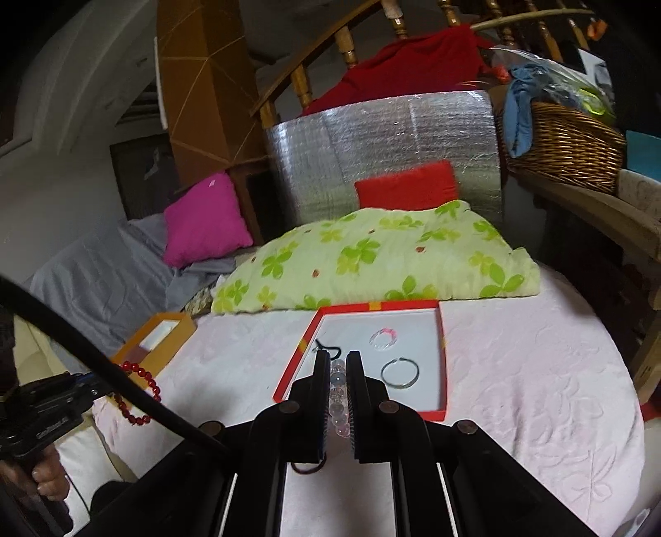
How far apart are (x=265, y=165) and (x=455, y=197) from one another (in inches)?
34.85

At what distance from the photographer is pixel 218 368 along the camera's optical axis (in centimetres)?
51.2

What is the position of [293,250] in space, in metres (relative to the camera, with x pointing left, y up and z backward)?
(0.113, 0.112, -0.689)

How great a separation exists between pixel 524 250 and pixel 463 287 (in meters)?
0.234

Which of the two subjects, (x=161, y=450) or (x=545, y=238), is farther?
(x=545, y=238)

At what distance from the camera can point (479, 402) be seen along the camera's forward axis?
31.0 centimetres

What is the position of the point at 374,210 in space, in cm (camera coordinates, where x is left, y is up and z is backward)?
(-12.9, 25.8, -77.9)

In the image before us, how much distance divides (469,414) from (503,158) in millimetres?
948

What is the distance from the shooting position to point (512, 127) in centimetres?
42.1

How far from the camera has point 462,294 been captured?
0.513 meters

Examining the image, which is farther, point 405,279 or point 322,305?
point 322,305

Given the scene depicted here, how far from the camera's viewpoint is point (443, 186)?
0.870 meters

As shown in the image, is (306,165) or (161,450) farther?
(306,165)

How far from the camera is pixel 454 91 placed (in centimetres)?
65.7

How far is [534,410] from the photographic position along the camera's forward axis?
256mm

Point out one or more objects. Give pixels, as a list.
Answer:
- pale clear-bead bracelet [338, 396]
- black cable [103, 364]

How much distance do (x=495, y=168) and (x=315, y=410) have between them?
1.074 meters

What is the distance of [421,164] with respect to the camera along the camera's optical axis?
901 mm
